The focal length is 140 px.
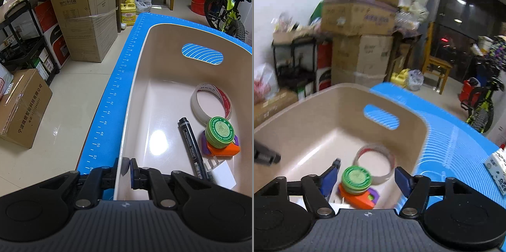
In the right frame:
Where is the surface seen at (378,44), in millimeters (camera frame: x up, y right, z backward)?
(574, -1, -899)

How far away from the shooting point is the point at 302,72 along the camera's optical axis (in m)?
0.93

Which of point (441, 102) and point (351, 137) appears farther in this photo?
point (441, 102)

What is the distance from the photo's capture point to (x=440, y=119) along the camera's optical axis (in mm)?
499

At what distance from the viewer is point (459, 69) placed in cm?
258.2

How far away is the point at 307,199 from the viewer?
0.06 meters

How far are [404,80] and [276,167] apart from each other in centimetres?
141.2

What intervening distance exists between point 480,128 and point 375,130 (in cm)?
52.5

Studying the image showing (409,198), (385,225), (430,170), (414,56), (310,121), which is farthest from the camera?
(414,56)

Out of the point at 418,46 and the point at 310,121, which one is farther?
the point at 418,46

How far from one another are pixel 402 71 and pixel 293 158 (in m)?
1.57

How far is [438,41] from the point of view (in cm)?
244.9

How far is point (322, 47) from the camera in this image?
2.795 feet

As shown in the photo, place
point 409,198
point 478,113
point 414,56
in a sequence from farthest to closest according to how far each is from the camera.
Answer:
point 414,56 → point 478,113 → point 409,198

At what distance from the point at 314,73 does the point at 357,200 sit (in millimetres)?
988

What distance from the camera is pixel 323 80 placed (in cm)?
103.4

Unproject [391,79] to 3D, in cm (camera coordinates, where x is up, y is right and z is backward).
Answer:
(47.9, 12.6, -142.6)

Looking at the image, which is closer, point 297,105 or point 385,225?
point 385,225

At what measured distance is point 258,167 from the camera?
166 millimetres

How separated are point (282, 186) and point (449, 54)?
327.8cm

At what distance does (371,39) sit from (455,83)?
7.853 feet

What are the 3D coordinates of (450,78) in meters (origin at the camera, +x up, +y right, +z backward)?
(1.047, 1.524, -2.759)

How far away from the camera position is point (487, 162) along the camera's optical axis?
1.154 feet
